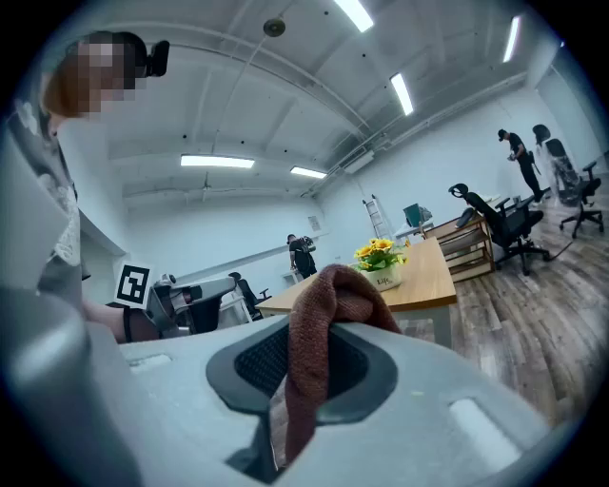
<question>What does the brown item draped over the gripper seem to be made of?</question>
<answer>It seems to be made of soft, fuzzy fabric, like a towel.</answer>
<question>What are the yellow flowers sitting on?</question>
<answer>A wooden table</answer>
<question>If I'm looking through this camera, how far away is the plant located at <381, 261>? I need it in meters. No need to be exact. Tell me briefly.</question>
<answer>Roughly 0.5 m.</answer>
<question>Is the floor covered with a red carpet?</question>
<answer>No, it has wood-look planks</answer>
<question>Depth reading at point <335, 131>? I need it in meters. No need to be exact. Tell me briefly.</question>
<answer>Roughly 3.0 m.</answer>
